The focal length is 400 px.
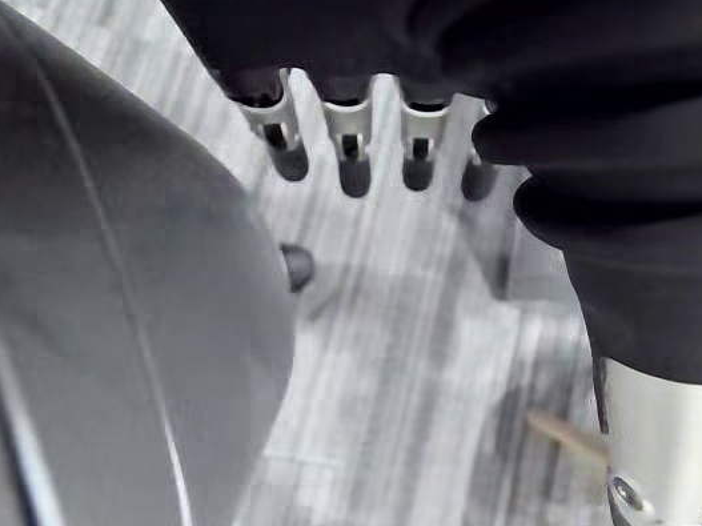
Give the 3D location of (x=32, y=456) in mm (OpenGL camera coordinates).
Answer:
(-50, -31, -69)

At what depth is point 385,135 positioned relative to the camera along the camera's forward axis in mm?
584

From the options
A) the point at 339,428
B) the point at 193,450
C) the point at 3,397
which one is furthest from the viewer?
the point at 339,428

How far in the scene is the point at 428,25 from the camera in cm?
6.4

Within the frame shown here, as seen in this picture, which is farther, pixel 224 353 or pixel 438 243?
pixel 438 243

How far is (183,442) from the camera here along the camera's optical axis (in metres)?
0.10

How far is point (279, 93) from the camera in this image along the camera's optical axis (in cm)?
11.7

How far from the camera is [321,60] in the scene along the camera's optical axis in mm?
89

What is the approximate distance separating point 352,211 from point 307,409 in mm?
273

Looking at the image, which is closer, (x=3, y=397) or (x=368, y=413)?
(x=3, y=397)

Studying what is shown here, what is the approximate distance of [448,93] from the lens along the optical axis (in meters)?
0.10

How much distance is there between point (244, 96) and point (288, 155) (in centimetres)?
4.6

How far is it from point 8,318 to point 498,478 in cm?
63.3

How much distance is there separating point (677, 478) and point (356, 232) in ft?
1.55

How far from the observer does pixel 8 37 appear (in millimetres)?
88

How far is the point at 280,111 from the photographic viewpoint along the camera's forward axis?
5.07 inches

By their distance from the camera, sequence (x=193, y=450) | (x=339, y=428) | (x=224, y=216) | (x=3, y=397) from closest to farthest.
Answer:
(x=3, y=397) < (x=193, y=450) < (x=224, y=216) < (x=339, y=428)

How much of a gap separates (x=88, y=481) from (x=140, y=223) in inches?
2.11

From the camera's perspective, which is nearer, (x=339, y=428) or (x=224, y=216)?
(x=224, y=216)

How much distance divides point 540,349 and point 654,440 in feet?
1.71

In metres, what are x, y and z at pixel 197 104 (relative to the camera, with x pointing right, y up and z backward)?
(-0.199, 0.208, -0.556)

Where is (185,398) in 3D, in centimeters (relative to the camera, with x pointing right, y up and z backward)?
(-3.8, -3.2, -9.9)

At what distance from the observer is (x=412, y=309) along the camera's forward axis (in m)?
0.57
